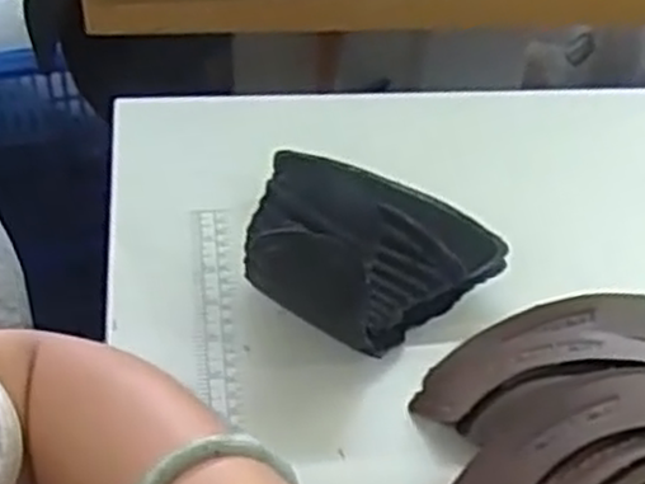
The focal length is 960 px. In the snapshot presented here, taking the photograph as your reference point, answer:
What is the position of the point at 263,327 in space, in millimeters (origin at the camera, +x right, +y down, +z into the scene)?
(-31, 45, 508)

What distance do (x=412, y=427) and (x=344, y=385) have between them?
1.62 inches

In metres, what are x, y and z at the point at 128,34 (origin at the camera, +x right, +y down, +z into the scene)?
(-0.155, -0.165, 0.765)

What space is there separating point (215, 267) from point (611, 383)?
0.719 feet

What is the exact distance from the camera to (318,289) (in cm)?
45.0

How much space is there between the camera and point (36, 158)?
1.038 m

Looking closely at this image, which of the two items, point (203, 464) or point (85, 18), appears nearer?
point (203, 464)

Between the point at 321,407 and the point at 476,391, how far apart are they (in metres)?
0.077

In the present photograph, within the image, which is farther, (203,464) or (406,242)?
(406,242)

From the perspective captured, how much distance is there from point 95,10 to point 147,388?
454 mm

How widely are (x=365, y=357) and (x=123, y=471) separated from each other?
0.172 metres

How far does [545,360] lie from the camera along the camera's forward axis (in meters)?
0.484

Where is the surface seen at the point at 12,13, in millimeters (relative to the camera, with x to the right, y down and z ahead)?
(-314, -231, 965)

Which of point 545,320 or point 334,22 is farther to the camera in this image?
point 334,22

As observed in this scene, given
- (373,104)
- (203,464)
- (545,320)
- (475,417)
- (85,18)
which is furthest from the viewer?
(85,18)

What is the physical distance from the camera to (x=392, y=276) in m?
0.512

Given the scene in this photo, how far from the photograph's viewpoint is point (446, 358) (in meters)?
0.499

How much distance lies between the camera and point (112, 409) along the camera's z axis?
0.362 metres

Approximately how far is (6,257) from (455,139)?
324mm

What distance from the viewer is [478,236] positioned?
518mm

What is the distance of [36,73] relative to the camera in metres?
0.975

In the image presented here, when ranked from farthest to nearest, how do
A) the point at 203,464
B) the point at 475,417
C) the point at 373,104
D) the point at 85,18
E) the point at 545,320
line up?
the point at 85,18, the point at 373,104, the point at 545,320, the point at 475,417, the point at 203,464

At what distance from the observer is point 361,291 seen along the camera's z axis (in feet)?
1.453
